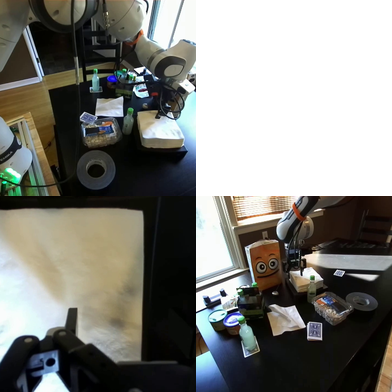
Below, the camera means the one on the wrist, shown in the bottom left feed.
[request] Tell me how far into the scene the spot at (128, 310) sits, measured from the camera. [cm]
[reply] Estimated at 16.8cm.
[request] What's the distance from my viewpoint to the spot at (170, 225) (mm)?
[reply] Roughly 248mm.
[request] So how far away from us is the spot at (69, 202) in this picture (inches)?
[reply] About 8.0in from the camera.
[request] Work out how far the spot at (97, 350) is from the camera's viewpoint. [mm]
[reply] About 97mm.
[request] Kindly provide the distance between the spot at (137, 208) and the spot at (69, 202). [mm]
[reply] That's roughly 67mm.
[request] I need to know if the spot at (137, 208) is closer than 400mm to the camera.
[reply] Yes
